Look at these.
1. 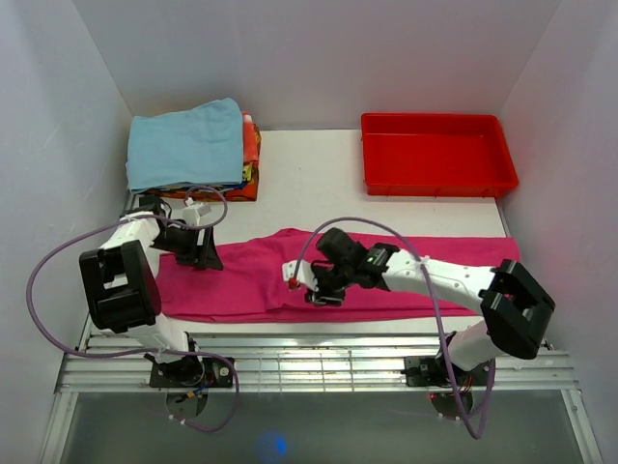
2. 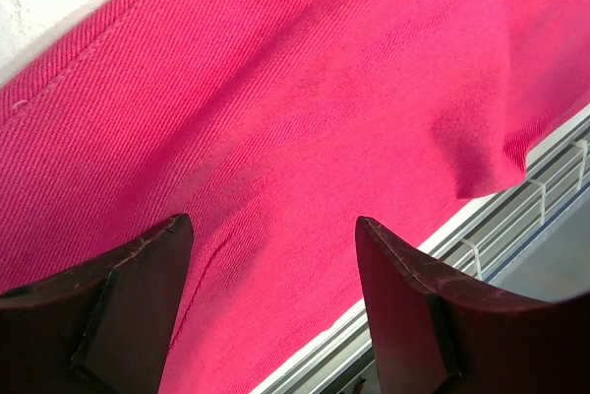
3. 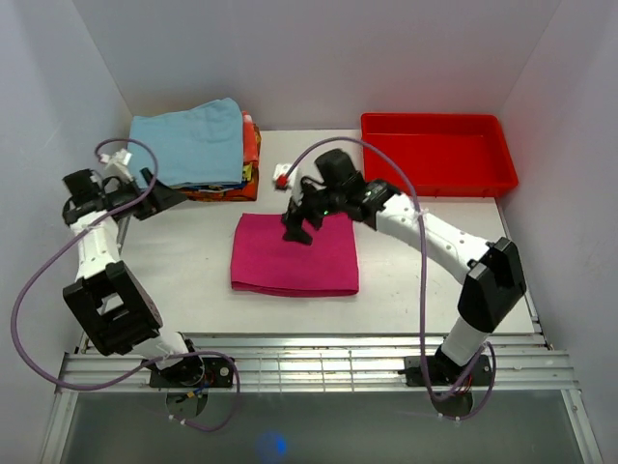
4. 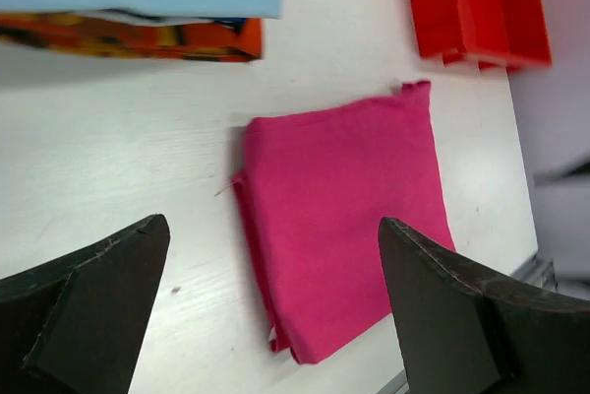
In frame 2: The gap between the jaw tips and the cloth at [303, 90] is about 2.3 inches.
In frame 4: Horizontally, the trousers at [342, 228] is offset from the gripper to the right.
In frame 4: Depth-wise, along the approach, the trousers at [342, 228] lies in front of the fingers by 5.7 inches.
